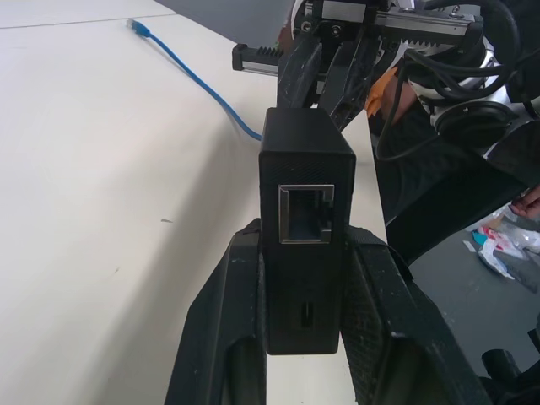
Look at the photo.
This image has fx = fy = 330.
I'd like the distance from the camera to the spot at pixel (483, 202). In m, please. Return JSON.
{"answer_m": 0.862}

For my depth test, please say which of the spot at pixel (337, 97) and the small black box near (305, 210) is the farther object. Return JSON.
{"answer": "spot at pixel (337, 97)"}

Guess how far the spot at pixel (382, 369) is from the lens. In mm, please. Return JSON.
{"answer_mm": 60}

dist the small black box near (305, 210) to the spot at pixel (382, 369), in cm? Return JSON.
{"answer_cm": 3.6}

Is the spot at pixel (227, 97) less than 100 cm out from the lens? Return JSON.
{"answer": true}

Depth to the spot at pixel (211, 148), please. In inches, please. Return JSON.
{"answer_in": 12.6}

